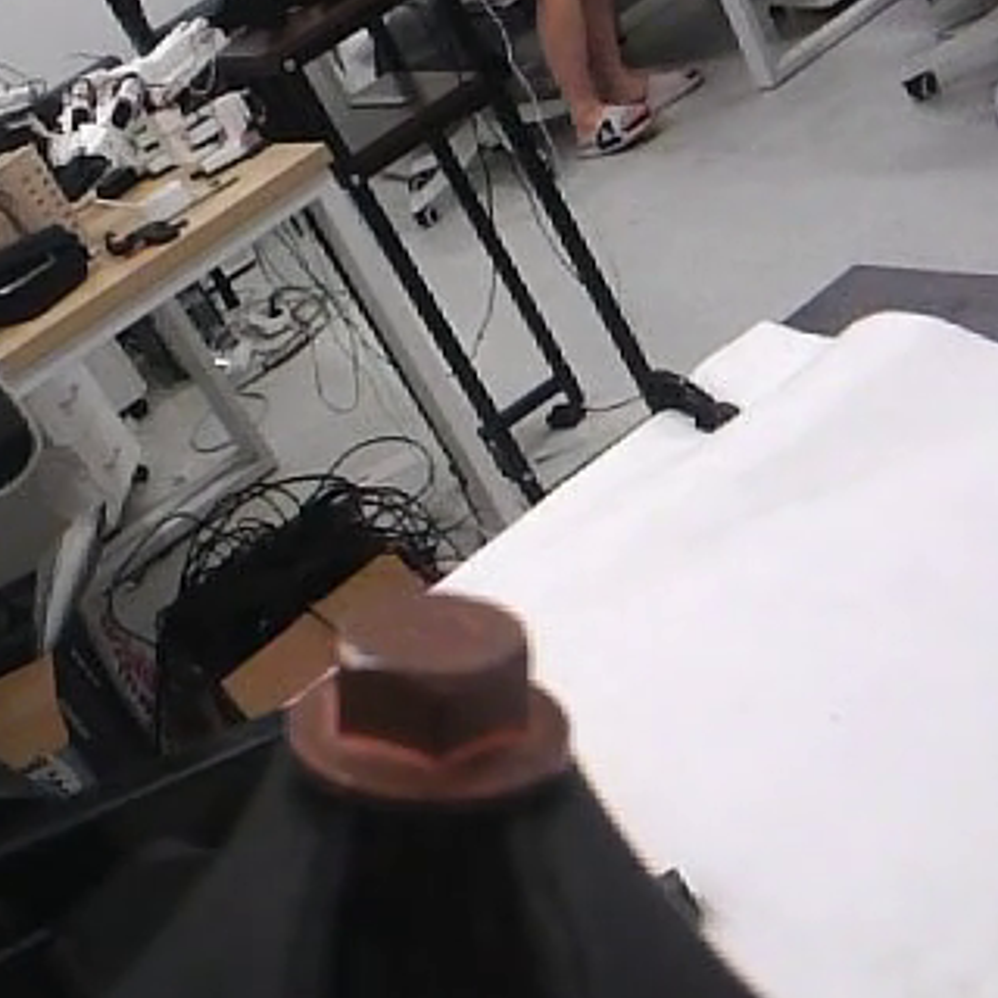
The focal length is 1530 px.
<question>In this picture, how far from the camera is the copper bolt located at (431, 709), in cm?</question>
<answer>The camera is 10.6 centimeters from the copper bolt located at (431, 709).</answer>
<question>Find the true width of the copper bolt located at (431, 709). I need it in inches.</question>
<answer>My estimate is 0.7 inches.</answer>
